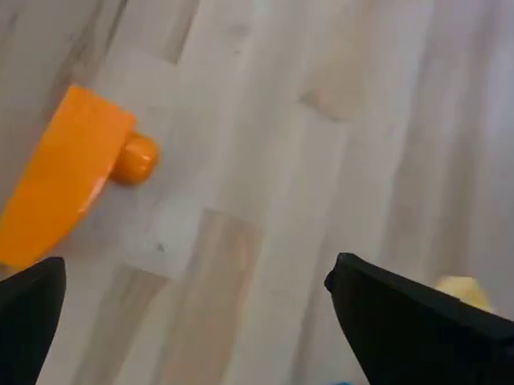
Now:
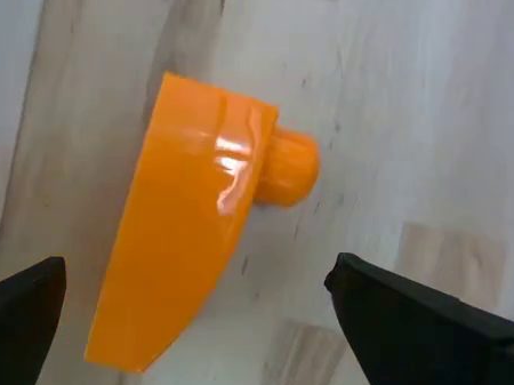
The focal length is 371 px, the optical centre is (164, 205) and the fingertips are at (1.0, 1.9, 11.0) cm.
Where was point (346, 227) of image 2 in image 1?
[166, 206]
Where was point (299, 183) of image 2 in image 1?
[143, 171]
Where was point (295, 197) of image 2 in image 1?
[137, 180]
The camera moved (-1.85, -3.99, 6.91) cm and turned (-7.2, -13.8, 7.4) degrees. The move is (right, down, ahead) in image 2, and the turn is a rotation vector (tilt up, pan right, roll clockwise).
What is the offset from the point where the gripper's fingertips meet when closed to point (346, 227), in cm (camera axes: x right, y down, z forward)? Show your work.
Match in image 1: (166, 206)
Lens distortion: small
Corrected for the turn = (166, 206) rotated by (7.2, 13.8, -7.4) degrees = (255, 152)
Parallax in x = 255 − 346 = -91 px
Pixels from centre = 255 − 164 = 91 px
Depth = (focal length × move right − pixels from centre × move ahead) / parallax = (371 × (-1.85) − 91 × 6.91) / (-91) = (-686.35 − 628.81) / (-91) = -1315.16 / (-91) = 14.5 cm
Right of the camera = (x − centre x) × depth / focal length = (346 − 164) × 14.5 / 371 = 7.1 cm
Down from the camera = (y − centre y) × depth / focal length = (227 − 205) × 14.5 / 371 = 0.9 cm
Offset = (right, down, depth) − fingertips = (7.1, 0.9, 14.5) − (1.0, 1.9, 11.0) = (6.1, -1.0, 3.5) cm
Would closing now pinch that exact spot? no
